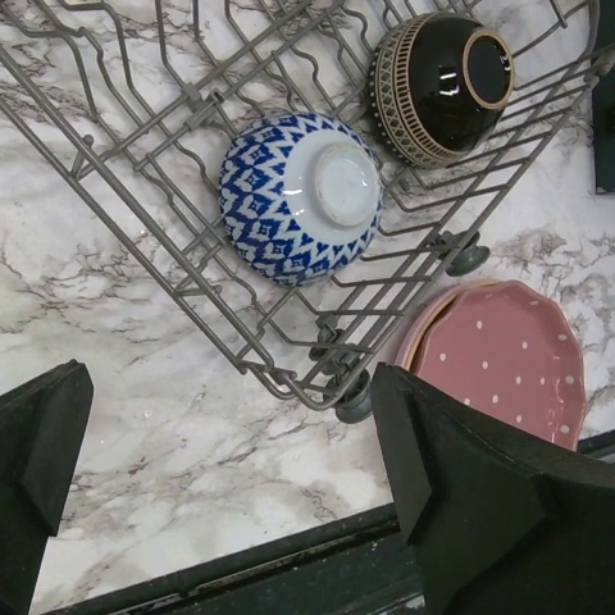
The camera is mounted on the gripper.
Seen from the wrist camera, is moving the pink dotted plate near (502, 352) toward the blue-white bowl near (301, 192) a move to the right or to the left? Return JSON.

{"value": "left"}

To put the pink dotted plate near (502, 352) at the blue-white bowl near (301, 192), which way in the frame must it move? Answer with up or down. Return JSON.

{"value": "up"}

